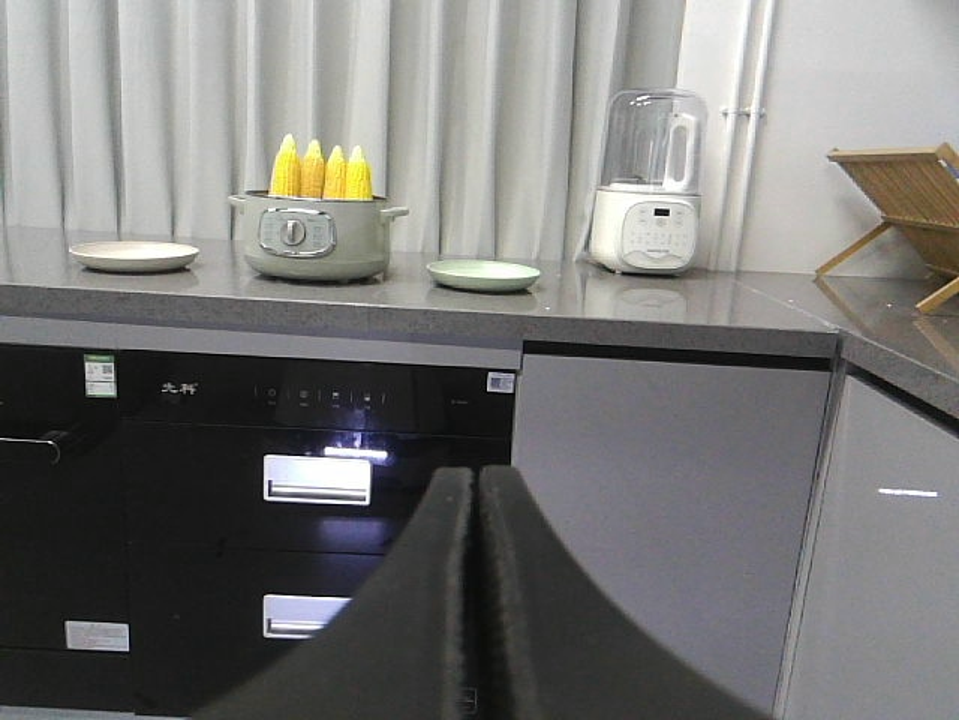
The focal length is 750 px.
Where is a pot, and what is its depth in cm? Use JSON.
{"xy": [297, 239], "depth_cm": 115.1}
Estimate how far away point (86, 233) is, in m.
1.63
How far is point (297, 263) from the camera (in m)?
1.17
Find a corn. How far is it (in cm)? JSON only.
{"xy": [285, 183], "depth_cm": 127.6}
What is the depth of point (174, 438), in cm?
113.6
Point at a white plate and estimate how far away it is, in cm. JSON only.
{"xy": [487, 276], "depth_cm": 120.0}
